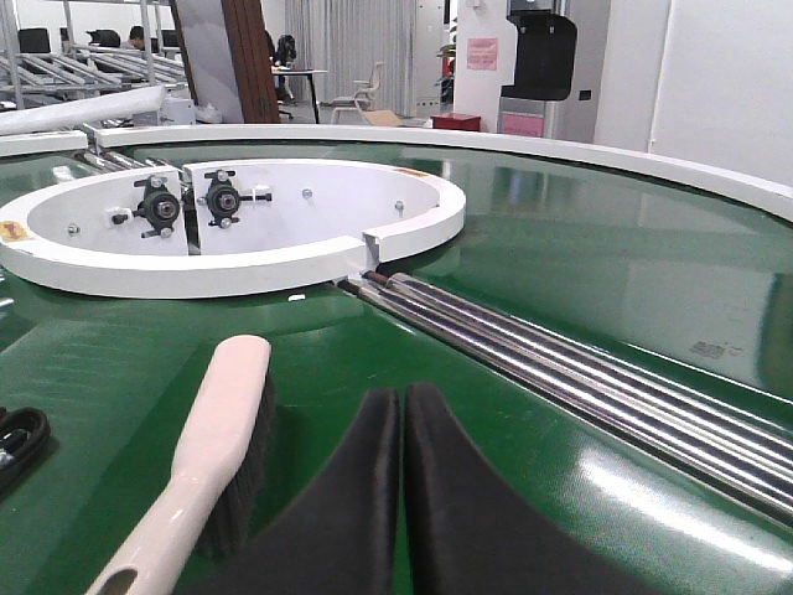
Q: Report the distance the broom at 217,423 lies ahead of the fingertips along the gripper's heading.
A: 17.9 cm.
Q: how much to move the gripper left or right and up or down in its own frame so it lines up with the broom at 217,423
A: 9.5 cm left / 12.0 cm down.
